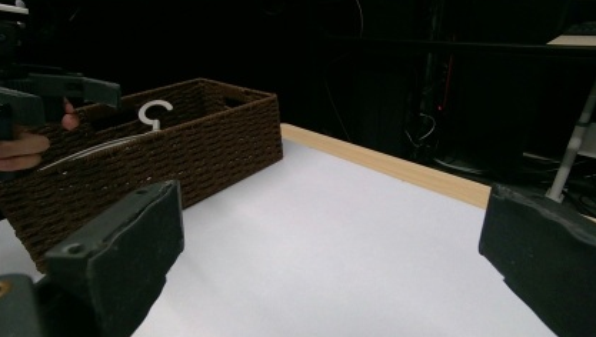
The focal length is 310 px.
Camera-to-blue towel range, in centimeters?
Not in the image.
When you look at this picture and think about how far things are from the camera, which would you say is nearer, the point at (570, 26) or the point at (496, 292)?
The point at (496, 292).
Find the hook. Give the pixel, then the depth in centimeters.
(152, 112), 63.8 centimetres
